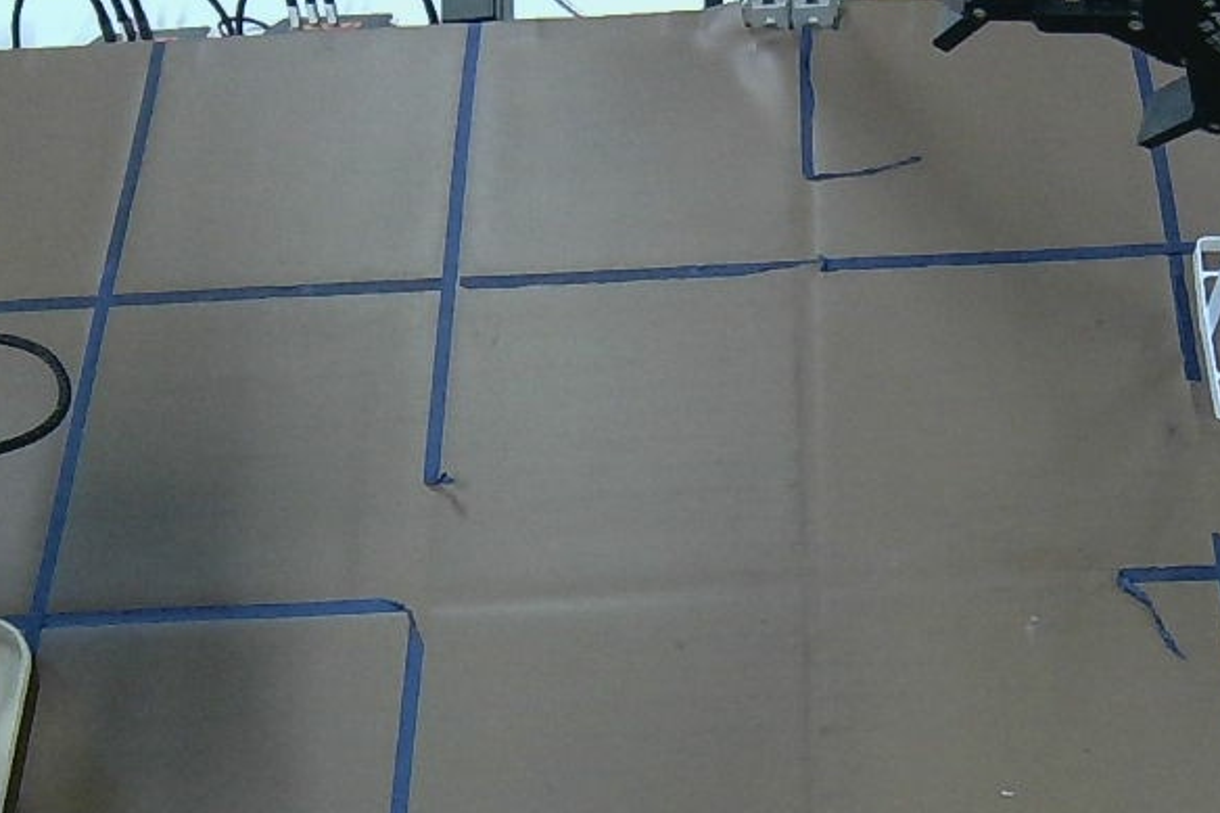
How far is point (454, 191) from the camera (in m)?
1.029
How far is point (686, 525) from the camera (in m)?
0.906
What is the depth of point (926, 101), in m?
1.039
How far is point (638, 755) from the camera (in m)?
0.846
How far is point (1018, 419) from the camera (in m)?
0.924
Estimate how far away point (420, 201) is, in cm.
103.0
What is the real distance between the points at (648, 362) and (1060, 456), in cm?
27.3
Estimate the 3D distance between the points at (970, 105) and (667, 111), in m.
0.216
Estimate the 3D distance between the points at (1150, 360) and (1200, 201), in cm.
13.3
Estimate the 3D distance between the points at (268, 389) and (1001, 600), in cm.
50.2
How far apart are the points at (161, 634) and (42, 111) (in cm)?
46.0
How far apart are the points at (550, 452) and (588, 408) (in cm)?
3.8
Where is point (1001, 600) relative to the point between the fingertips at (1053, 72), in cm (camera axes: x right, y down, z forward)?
2.7, 19.9, 31.5
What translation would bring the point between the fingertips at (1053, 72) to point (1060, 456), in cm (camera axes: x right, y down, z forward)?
7.0, 10.9, 35.6
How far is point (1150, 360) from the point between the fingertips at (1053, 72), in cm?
40.7
